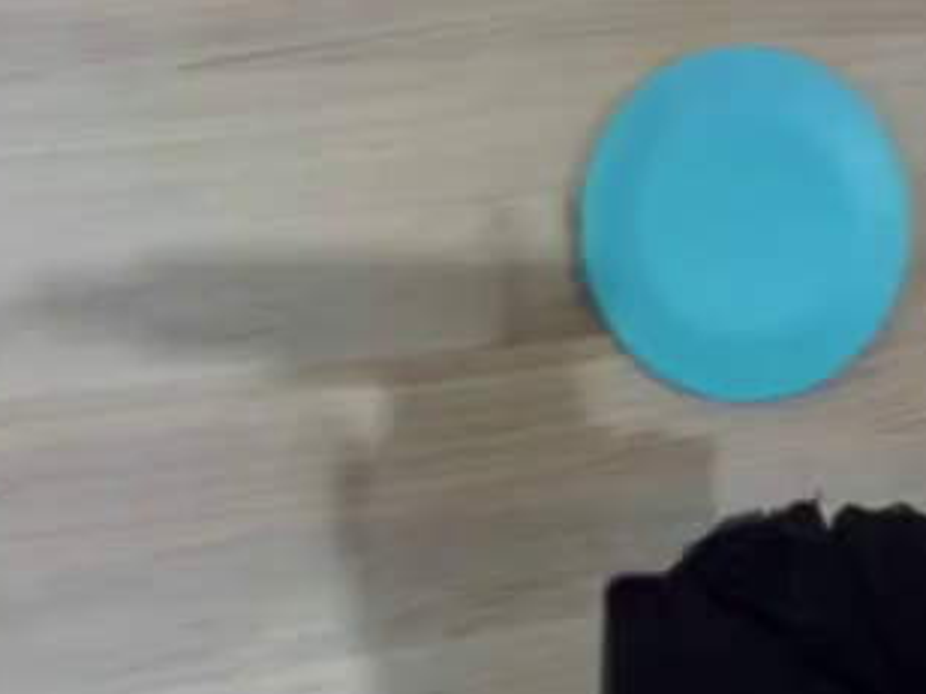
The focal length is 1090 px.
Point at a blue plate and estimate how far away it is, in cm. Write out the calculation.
Position in the image: (744, 199)
Edge pixels: (745, 49), (745, 401)
Apparent size = 401 − 49 = 352 px
Actual size ≈ 11.5 cm
Distance from the camera = focal length × actual size / apparent size = 1090 × 11.5 / 352 = 35.6 cm
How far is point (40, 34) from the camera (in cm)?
31.8
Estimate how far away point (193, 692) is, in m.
0.34
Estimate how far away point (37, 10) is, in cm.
31.8
